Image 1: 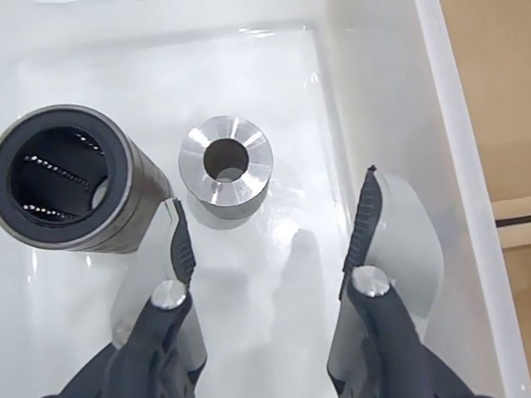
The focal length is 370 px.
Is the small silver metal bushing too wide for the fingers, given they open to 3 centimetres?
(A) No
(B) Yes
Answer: B
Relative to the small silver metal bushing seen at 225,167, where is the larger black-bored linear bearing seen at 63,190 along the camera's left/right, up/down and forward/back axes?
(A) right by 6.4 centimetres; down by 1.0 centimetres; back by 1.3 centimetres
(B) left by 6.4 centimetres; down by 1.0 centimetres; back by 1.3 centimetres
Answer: B
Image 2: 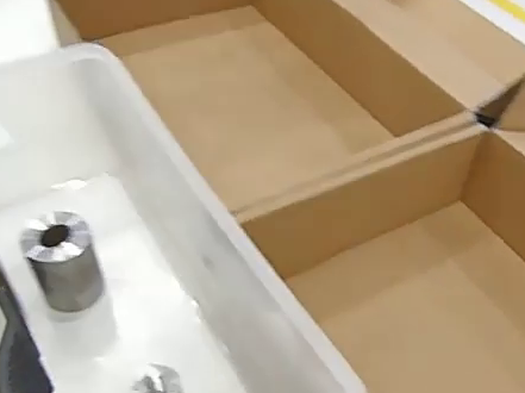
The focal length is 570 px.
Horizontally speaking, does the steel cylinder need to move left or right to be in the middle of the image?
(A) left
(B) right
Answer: B
